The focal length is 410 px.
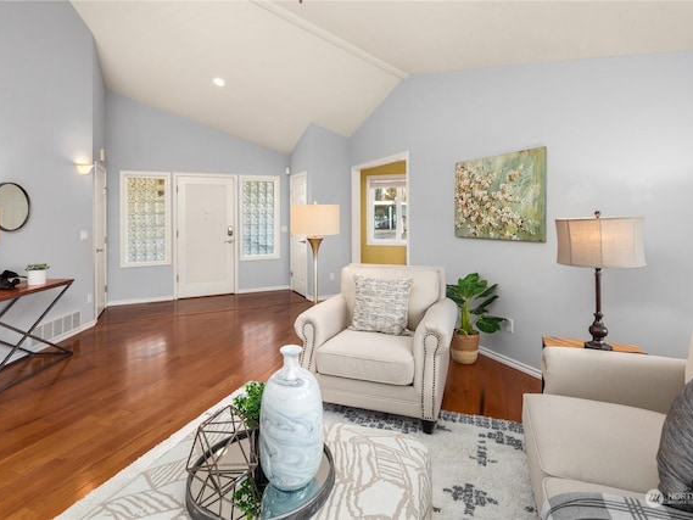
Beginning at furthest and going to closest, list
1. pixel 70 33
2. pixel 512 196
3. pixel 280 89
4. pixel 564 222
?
1. pixel 280 89
2. pixel 70 33
3. pixel 512 196
4. pixel 564 222

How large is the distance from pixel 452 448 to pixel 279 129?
16.9 ft

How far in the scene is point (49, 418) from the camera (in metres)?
2.51

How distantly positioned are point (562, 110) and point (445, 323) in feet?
6.32

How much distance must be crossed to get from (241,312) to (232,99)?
2862 millimetres

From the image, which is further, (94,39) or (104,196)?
(104,196)

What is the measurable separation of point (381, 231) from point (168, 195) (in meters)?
3.73

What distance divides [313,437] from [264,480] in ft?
0.83

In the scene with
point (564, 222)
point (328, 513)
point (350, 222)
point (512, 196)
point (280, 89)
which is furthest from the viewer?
point (350, 222)

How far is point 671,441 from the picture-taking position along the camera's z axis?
1.10 metres

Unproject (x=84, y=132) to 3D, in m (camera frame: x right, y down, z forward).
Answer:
(-2.78, -1.36, 4.30)

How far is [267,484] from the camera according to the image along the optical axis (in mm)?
1216

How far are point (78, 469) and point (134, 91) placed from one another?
17.2ft

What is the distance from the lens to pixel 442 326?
224 cm

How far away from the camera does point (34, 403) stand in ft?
8.89

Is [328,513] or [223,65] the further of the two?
[223,65]

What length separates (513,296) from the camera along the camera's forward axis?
3.45m

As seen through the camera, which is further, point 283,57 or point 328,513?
point 283,57

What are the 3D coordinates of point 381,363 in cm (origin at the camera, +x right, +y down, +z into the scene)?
(20, 58, 228)

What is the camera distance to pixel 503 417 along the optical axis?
252 centimetres

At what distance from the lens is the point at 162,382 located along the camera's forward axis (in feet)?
10.0

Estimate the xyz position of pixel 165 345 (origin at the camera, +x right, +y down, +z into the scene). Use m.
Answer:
(-1.79, 0.84, 4.00)

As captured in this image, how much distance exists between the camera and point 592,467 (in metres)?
1.27
